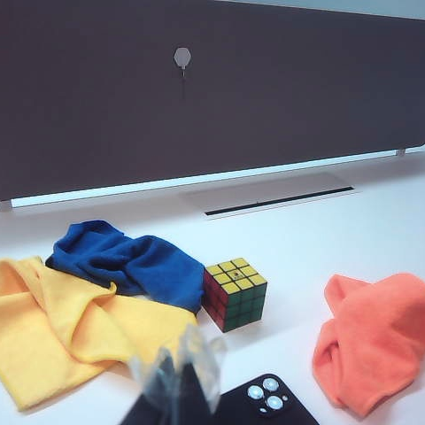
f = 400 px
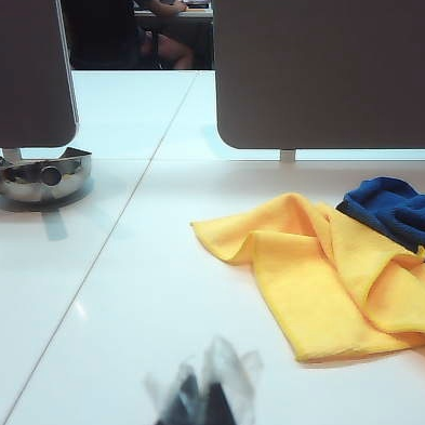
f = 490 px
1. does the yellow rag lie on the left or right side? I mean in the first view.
Left.
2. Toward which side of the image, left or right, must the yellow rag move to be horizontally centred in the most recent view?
Left.
